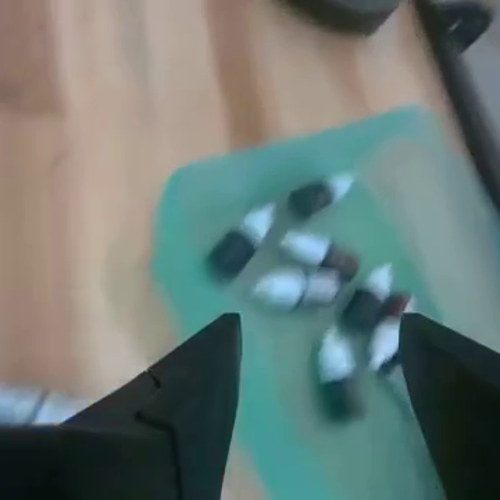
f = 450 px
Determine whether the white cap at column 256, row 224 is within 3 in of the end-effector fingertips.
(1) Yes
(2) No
(2) No
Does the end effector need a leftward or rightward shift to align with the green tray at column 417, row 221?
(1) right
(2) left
(1) right
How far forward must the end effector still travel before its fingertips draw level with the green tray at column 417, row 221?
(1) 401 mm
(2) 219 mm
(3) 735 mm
(2) 219 mm
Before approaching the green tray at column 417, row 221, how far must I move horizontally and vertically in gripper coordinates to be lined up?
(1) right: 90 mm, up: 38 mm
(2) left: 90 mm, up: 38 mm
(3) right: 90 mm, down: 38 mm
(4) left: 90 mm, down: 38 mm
(3) right: 90 mm, down: 38 mm
